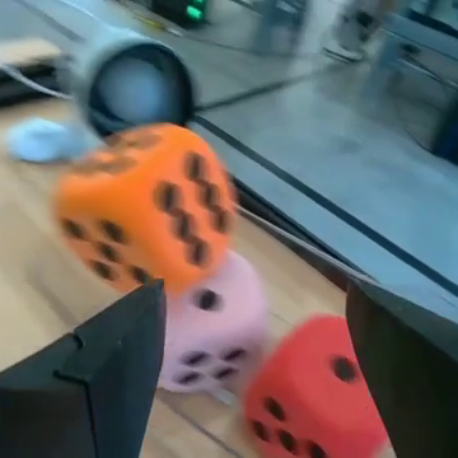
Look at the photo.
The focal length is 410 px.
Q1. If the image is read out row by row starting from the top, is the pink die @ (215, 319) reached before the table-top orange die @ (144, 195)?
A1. No

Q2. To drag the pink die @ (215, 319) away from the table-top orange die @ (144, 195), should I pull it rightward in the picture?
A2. Yes

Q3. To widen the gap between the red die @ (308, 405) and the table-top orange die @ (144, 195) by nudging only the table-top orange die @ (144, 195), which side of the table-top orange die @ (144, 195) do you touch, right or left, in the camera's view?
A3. Right

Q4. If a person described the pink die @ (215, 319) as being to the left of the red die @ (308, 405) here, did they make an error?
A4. No

